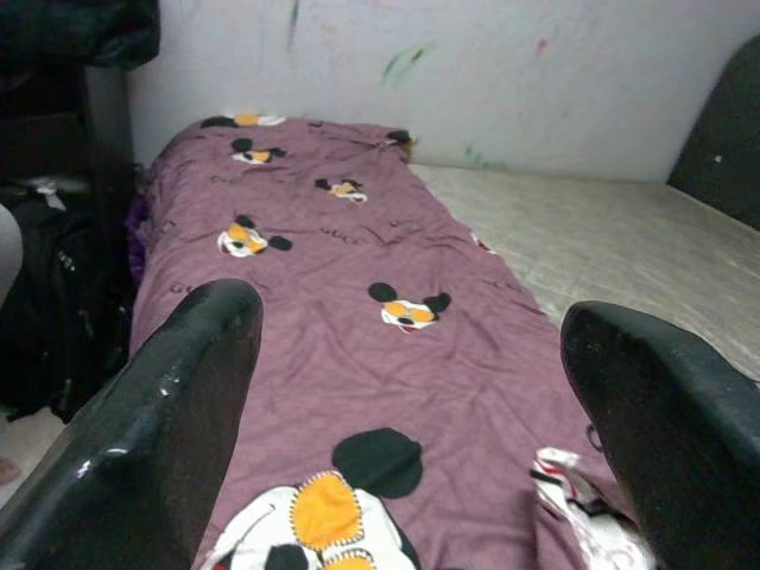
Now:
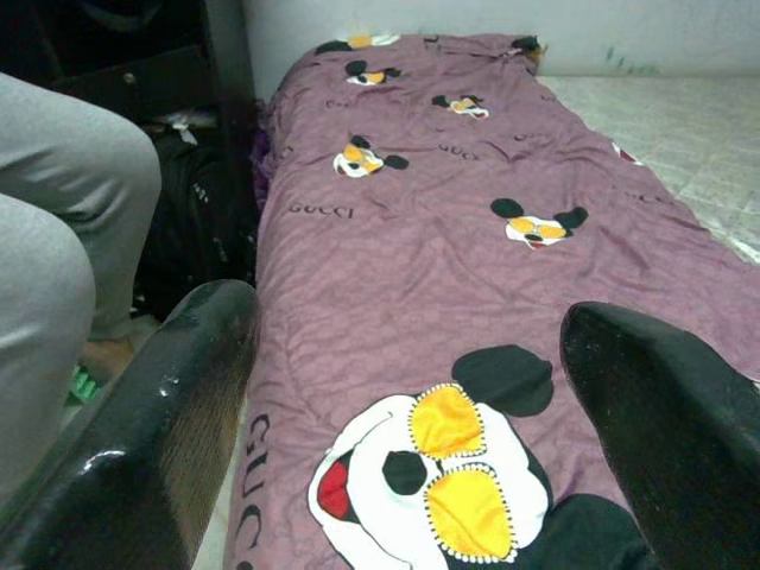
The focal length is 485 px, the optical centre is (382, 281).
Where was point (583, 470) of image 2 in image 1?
[448, 546]
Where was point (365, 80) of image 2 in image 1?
[250, 157]
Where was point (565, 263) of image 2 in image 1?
[433, 346]
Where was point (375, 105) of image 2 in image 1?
[260, 183]
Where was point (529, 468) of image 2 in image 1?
[401, 549]
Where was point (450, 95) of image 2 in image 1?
[332, 179]
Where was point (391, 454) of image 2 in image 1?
[273, 549]
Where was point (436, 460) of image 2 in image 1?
[317, 550]
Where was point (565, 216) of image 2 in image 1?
[433, 300]
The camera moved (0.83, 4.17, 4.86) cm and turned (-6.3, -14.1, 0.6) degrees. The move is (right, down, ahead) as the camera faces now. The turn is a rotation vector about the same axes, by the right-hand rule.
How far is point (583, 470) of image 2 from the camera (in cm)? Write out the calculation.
Same point in image 1: (448, 546)
Lens distortion: small
With the camera's turn undone = (448, 546) rotated by (6.3, 14.1, -0.6) degrees = (572, 494)
Parallax in y = 494 - 470 = 24 px
Pixels from centre = 494 - 281 = 213 px
Depth = (focal length * move down - pixels from centre * move ahead) / parallax = (485 * 4.17 - 213 * 4.86) / 24 = (2022.45 - 1035.18) / 24 = 987.27 / 24 = 41.1 cm
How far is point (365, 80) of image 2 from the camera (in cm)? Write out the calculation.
Same point in image 1: (250, 157)
Lens distortion: small
With the camera's turn undone = (250, 157) rotated by (6.3, 14.1, -0.6) degrees = (369, 105)
Parallax in y = 105 - 80 = 25 px
Pixels from centre = 105 - 281 = -176 px
Depth = (focal length * move down - pixels from centre * move ahead) / parallax = (485 * 4.17 - (-176) * 4.86) / 25 = (2022.45 - (-855.36)) / 25 = 2877.81 / 25 = 115.1 cm
